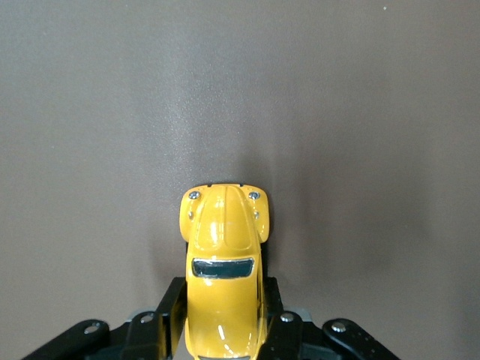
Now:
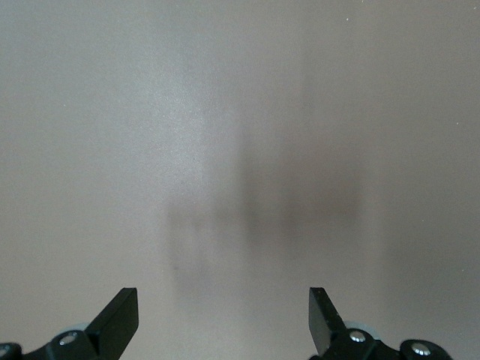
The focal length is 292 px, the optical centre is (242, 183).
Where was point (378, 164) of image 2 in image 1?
[439, 229]
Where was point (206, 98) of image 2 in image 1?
[173, 138]
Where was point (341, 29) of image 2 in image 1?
[377, 23]
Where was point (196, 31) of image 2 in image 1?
[155, 40]
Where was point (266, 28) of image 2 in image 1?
[259, 29]
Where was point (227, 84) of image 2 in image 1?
[203, 116]
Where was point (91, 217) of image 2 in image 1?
[20, 308]
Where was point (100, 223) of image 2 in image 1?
[32, 317]
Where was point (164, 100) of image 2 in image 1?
[112, 143]
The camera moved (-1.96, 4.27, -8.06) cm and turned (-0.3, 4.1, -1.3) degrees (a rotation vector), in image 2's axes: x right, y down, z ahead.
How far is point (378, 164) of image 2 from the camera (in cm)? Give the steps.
In image 1: (439, 229)
Lens distortion: small
With the camera's turn undone = (439, 229) rotated by (0.3, -4.1, 1.3) degrees = (409, 229)
Disparity in y = 229 - 164 = 65 px
Pixels from centre = 229 - 183 = 46 px
Depth = (focal length * move down - pixels from centre * move ahead) / disparity = (292 * 4.27 - 46 * (-8.06)) / 65 = (1246.84 - (-370.76)) / 65 = 1617.6 / 65 = 24.9 cm
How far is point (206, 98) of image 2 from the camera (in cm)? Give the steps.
In image 1: (173, 138)
Lens distortion: small
With the camera's turn undone = (173, 138) rotated by (0.3, -4.1, 1.3) degrees = (152, 134)
Disparity in x = 152 - 206 = -54 px
Pixels from centre = 152 - 242 = -90 px
Depth = (focal length * move right - pixels from centre * move ahead) / disparity = (292 * (-1.96) - (-90) * (-8.06)) / (-54) = (-572.32 - 725.4) / (-54) = -1297.72 / (-54) = 24.0 cm
